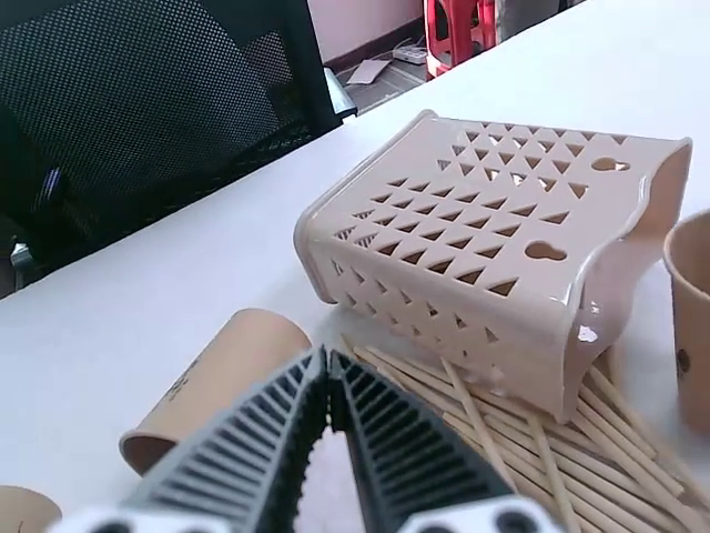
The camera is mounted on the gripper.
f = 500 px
1. Checking: how far is the black chair at column 144, row 100 from my camera right now? A rough figure will do.
23 in
2. Note to self: check how much farther pixel column 160, row 98 is from the camera than the basket at column 488, row 233. A rough figure will do.
15 in
3. What distance is there between the basket at column 488, row 233 and the paper cups at column 216, row 383? A rough figure will do.
5 in
